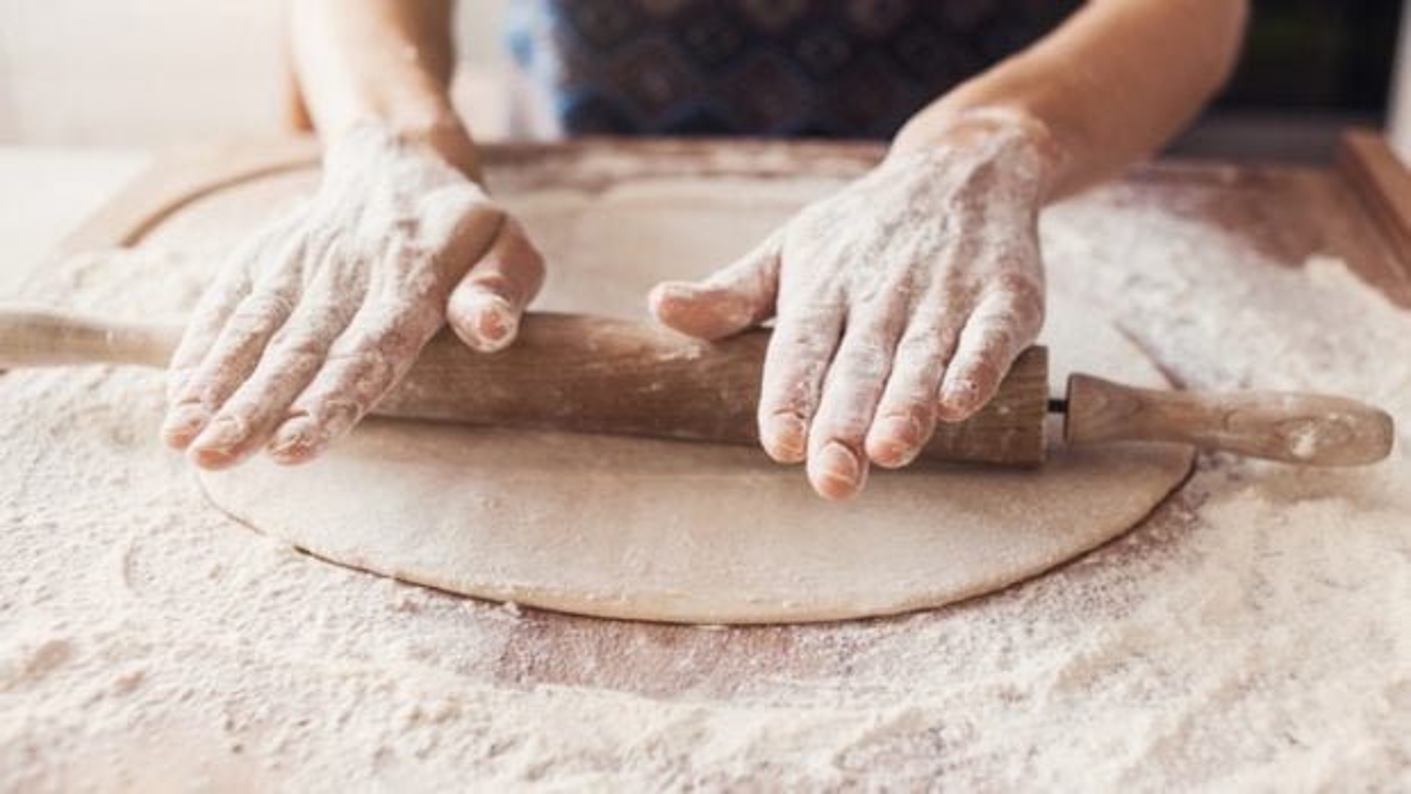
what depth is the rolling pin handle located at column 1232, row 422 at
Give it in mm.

~835 millimeters.

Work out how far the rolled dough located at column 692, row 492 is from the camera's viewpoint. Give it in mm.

~831 millimeters.

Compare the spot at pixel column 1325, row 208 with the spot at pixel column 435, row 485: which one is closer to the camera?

The spot at pixel column 435, row 485.

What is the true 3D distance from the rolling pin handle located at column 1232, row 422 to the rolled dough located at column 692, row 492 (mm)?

~207 millimeters.

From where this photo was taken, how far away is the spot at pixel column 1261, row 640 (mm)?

~752 millimeters.

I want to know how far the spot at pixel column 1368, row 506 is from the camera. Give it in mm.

~831 millimeters.

